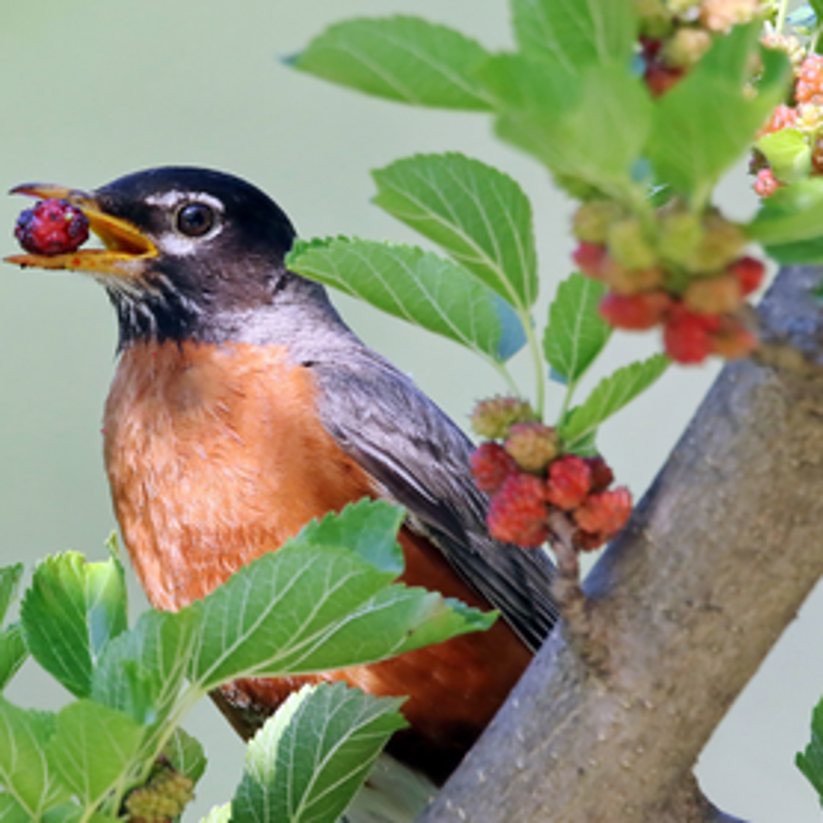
**Question:** the depth at the berry cluster at pixel column 670, row 276? Use a full sentence.
**Answer:** Measured from the camera, the berry cluster at pixel column 670, row 276 is 36.6 cm away.

**Question:** the depth at the green leaf at pixel column 407, row 288? Use a full sentence.
**Answer:** Measured from the camera, the green leaf at pixel column 407, row 288 is 41.4 cm away.

**Question:** the depth at the point at column 374, row 561? Use a full sentence.
**Answer:** Measured from the camera, the point at column 374, row 561 is 39.6 cm away.

